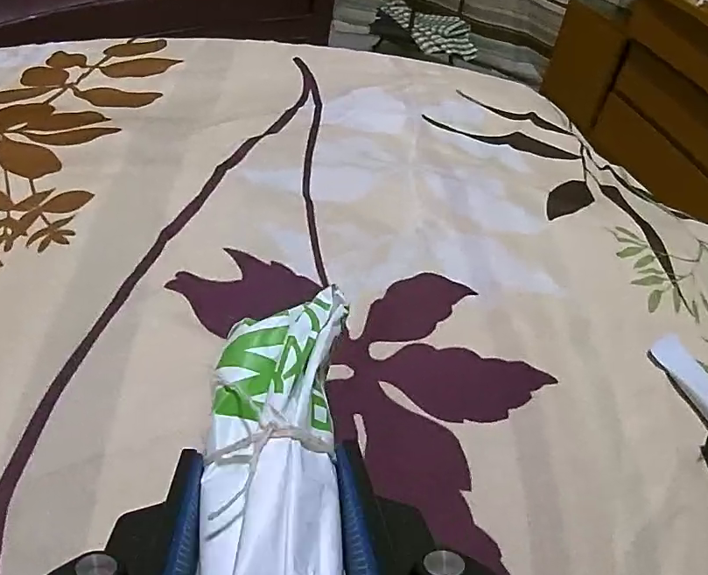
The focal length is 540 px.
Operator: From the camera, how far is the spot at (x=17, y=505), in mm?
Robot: 110 millimetres.
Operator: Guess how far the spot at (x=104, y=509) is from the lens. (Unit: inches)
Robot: 4.6 inches.
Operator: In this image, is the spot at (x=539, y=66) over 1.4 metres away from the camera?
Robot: Yes.
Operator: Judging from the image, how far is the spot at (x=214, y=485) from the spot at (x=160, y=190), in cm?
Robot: 15.0 centimetres.
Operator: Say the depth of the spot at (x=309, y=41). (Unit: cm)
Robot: 171.8 centimetres.
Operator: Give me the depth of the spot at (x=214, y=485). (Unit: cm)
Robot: 9.8 centimetres.
